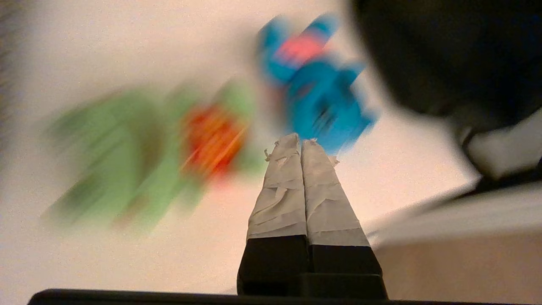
Between the surface at (457,73) and the surface at (234,248), the more distant from the lens is the surface at (457,73).
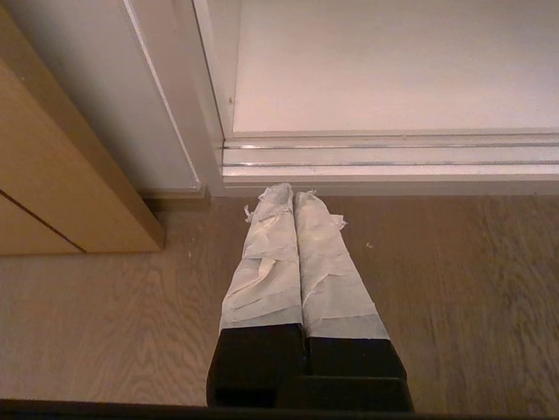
Between the surface at (133,50) and the surface at (229,178), the more distant from the lens is the surface at (229,178).
